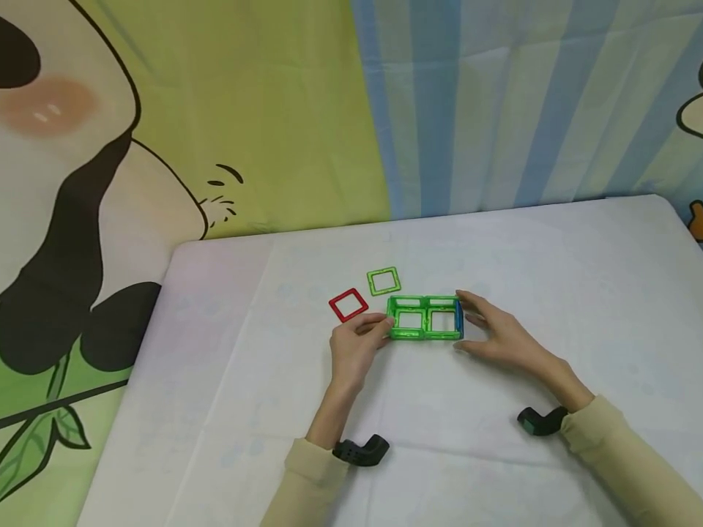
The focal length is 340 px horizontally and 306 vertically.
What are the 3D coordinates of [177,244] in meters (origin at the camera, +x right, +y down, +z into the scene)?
(-0.350, -0.044, 0.763)

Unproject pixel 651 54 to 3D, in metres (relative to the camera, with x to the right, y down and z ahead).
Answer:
(0.403, -0.313, 0.409)

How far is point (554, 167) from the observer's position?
57.0 centimetres

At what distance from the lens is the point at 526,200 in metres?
0.65

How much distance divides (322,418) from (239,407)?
0.20 metres

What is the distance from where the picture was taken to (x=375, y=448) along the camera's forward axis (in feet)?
1.41

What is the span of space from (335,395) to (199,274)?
42.5 cm

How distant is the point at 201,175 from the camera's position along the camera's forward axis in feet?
1.99

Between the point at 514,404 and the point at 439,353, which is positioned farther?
the point at 439,353

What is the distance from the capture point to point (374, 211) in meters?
0.68

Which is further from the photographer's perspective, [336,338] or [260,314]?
[260,314]

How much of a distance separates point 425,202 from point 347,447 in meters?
0.46

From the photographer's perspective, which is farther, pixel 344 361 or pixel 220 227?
pixel 220 227

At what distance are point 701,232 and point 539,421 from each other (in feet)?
1.73

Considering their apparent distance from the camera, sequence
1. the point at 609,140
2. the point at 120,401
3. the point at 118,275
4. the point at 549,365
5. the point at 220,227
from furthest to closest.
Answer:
the point at 220,227 → the point at 118,275 → the point at 120,401 → the point at 609,140 → the point at 549,365

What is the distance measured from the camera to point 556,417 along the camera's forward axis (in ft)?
1.30

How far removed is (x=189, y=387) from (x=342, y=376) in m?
0.30

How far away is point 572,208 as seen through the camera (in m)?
0.64

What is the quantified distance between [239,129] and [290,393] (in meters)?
0.44

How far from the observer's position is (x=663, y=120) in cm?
49.0

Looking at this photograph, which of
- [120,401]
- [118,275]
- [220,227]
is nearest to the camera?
[120,401]

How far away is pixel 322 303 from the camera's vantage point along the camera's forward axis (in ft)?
2.04

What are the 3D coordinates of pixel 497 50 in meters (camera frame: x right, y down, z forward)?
(0.176, -0.287, 0.395)
